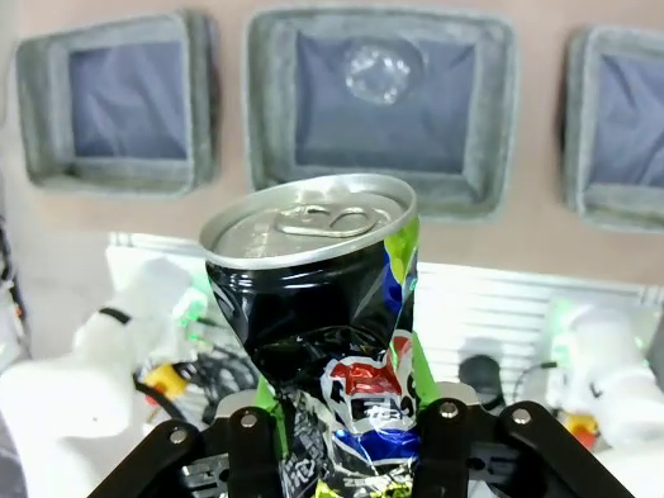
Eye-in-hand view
> What distance is point (484, 207) from the camera at? [m] Digits only.
0.500
> What distance is point (19, 235) from the camera at? [m] Digits only.
1.846
> What distance is point (465, 341) from the camera at? [m] Digits only.
0.801
> What distance is point (446, 439) from the camera at? [m] Digits only.
0.103
